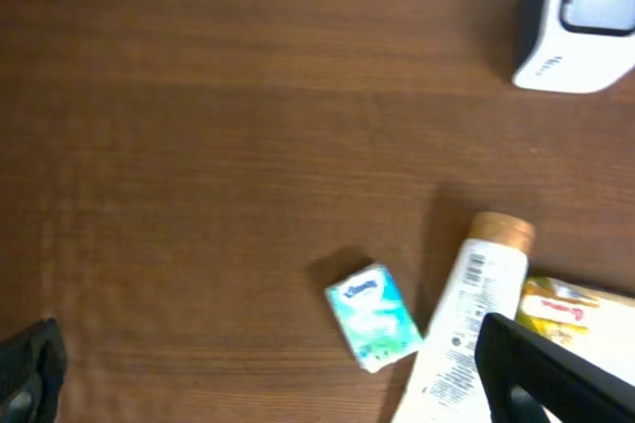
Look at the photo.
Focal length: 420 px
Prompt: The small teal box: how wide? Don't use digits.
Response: five centimetres

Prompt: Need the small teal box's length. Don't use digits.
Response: seven centimetres

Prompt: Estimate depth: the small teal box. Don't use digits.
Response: thirty-four centimetres

